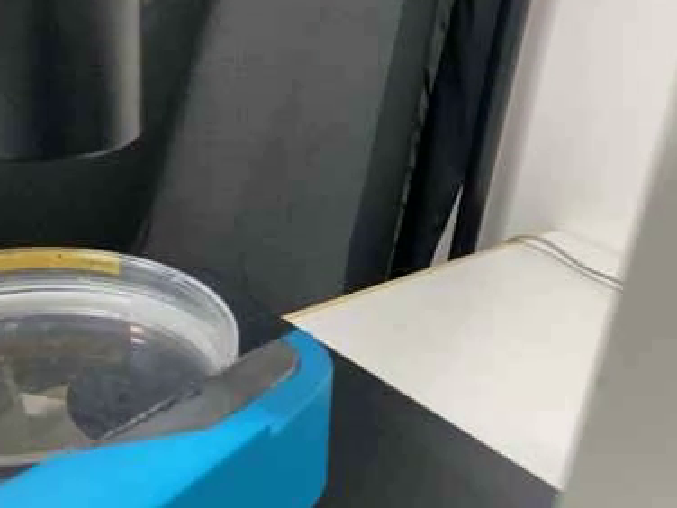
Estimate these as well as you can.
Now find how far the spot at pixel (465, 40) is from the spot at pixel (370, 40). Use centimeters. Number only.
8.3
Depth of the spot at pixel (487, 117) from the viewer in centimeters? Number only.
67.5
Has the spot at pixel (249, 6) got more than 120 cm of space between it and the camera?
no
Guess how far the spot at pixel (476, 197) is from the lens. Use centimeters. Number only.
70.6
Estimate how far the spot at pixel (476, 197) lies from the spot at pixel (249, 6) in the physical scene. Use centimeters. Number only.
24.8
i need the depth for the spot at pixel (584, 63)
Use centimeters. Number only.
61.8
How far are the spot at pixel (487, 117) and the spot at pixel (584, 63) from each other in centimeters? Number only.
9.2
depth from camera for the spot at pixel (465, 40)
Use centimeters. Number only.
67.0
